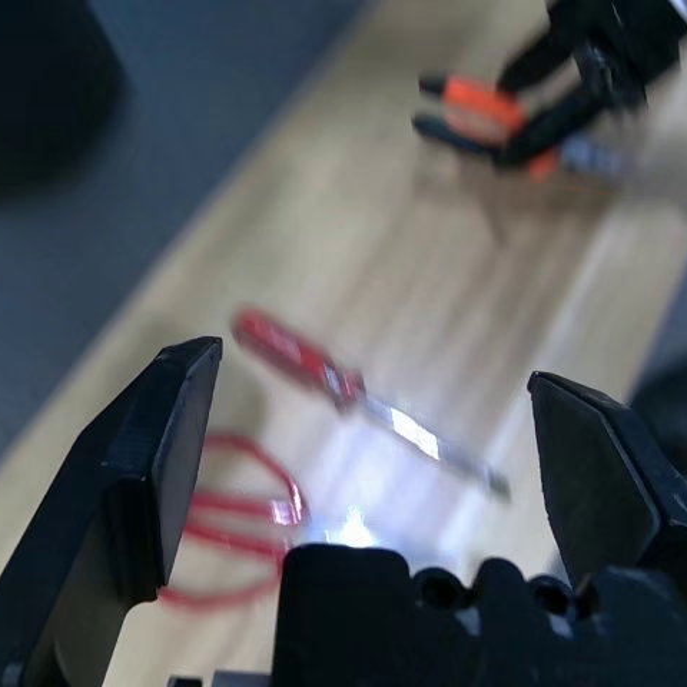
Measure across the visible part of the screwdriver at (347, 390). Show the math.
Physical span: about 19.5 cm
Opposite edges: (237, 317), (509, 497)
Span in pixels = sqrt((509 - 237)^2 + (497 - 317)^2) = 326 px
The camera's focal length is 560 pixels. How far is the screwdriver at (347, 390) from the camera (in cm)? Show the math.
Distance from the camera = focal length * physical span / span in pixels = 560 * 19.5 / 326 = 33.5 cm
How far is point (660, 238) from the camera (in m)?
0.341
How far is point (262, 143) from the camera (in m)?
0.413
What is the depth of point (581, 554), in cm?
9.7
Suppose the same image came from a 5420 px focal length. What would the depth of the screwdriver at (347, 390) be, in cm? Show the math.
Distance from the camera = focal length * physical span / span in pixels = 5420 * 19.5 / 326 = 324.2 cm
